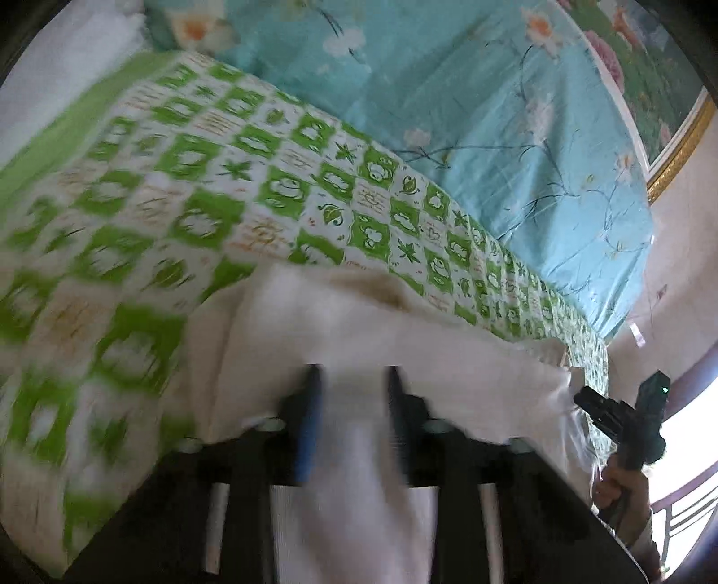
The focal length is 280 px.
Operator: Quick one: depth of the point at x=347, y=284? Tell me briefly.
Robot: Maybe 7.1 inches.
Operator: Which would the camera see as farther away: the point at x=130, y=292 or the point at x=528, y=267? Tell me briefly.
Robot: The point at x=528, y=267, by depth.
Operator: Give me the range from the camera to the point at x=380, y=110. Tell me briefly.
Robot: 10.4 inches or so.
Operator: How far from the camera would you say the point at x=260, y=345 is? Tell me briefly.
Robot: The camera is 4.7 inches from the point at x=260, y=345.
Operator: What's the z-distance of the point at x=303, y=342 from the camera? Tell me briefly.
Robot: The point at x=303, y=342 sits about 5.0 inches away.
Operator: In this picture, how far from the camera is the point at x=212, y=374? Tell me briefly.
Robot: I'd estimate 4.3 inches.
